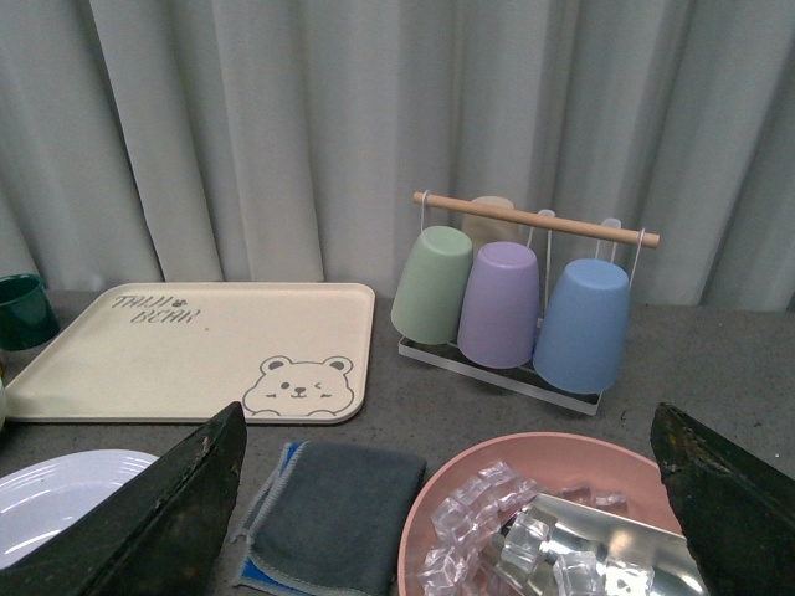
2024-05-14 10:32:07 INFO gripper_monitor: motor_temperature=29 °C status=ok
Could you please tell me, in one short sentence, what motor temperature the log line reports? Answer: The log line reports a motor temperature of 29 °C.
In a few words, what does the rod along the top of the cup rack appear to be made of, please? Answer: Light-coloured wood
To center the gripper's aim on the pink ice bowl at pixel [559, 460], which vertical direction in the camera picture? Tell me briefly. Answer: Down, in the camera frame.
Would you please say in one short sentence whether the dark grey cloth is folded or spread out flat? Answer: The dark grey cloth is folded.
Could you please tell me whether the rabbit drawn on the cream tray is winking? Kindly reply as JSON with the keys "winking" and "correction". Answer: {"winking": true, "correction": "The animal drawn on the tray is a bear, not a rabbit."}
